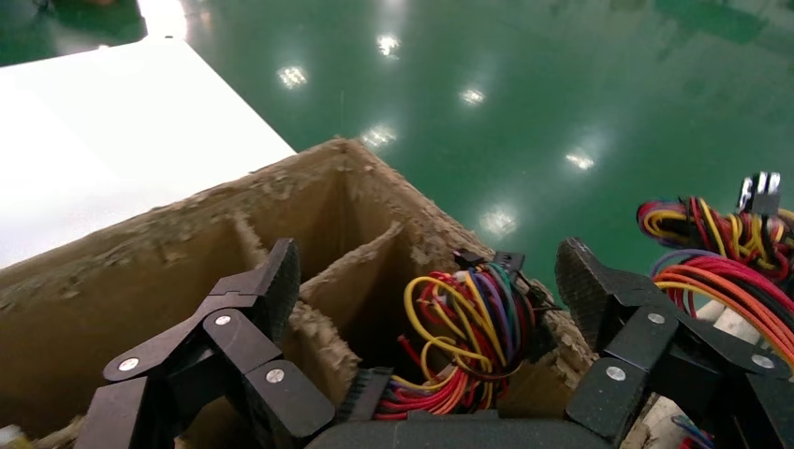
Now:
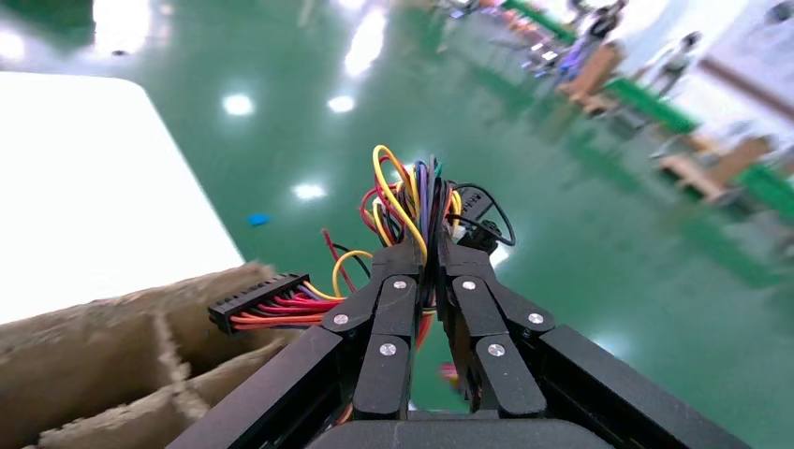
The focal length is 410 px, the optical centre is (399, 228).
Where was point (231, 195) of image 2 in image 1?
hidden
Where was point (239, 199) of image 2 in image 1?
hidden
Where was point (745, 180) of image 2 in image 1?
out of view
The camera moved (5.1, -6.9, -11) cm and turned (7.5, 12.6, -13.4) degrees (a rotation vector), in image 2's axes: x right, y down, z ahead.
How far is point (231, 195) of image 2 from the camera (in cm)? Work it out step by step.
Same point in image 1: hidden, so can't triangulate
Depth ~ 177.7 cm
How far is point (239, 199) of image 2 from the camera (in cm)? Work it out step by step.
Same point in image 1: hidden, so can't triangulate
Depth ~ 177.8 cm
